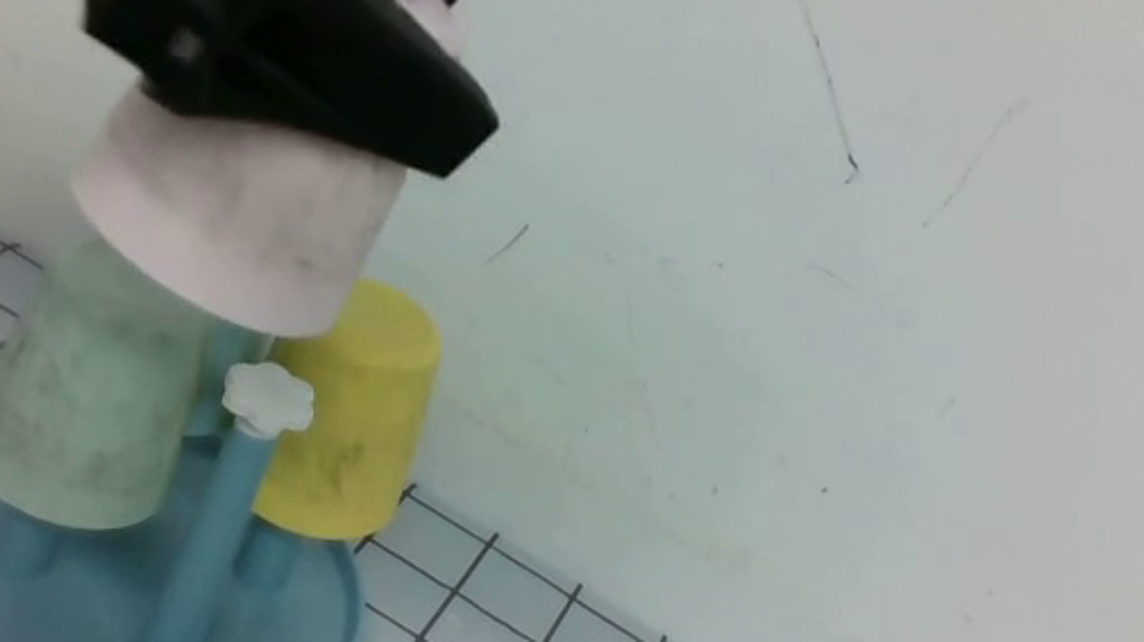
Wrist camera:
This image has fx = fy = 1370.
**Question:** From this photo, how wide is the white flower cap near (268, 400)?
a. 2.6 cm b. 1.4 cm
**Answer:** a

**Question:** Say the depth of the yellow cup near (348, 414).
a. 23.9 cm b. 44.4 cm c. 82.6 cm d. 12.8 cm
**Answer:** b

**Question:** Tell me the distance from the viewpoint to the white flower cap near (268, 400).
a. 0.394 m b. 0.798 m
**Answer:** a

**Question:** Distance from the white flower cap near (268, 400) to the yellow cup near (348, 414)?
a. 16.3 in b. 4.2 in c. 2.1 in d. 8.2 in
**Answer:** c

